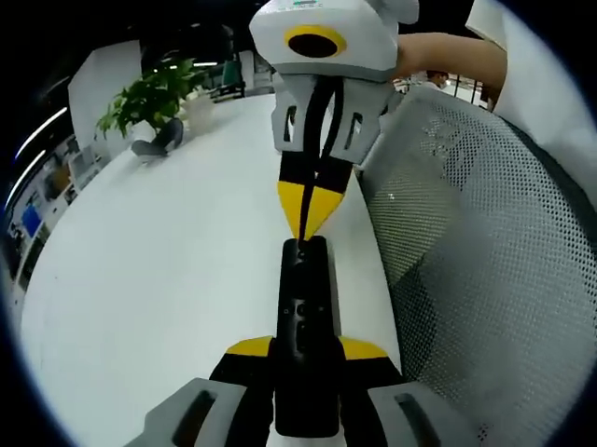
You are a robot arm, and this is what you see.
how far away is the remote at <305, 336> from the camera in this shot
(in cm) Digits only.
10.9

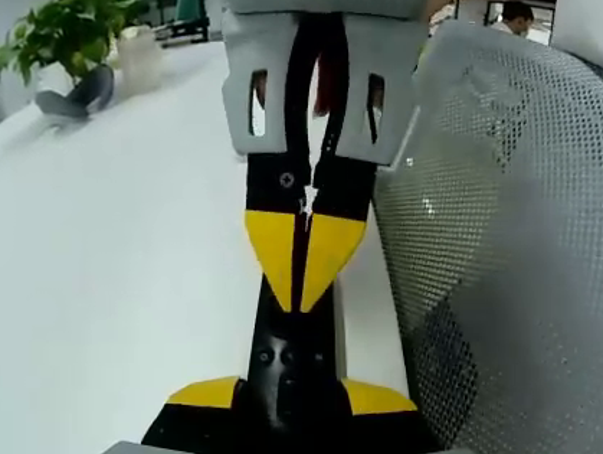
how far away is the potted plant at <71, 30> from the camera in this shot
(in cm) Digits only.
35.7

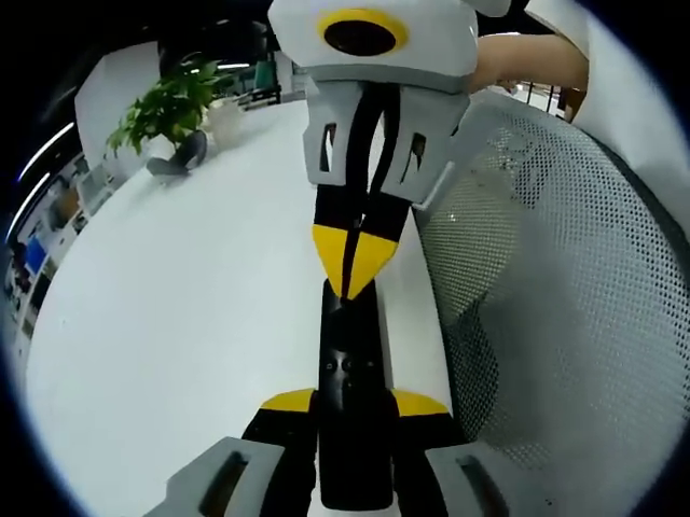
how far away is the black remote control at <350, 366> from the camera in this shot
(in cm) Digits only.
12.0

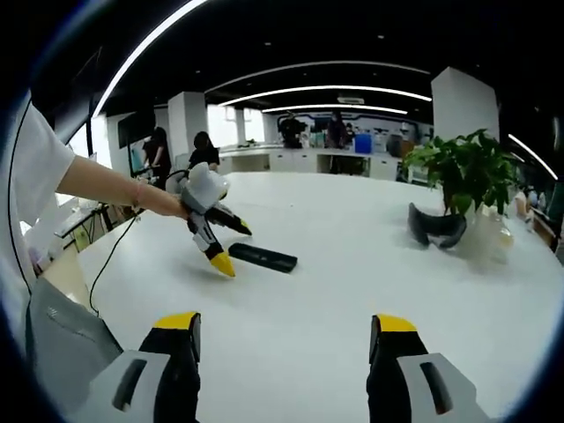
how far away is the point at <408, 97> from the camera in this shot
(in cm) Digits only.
293.5

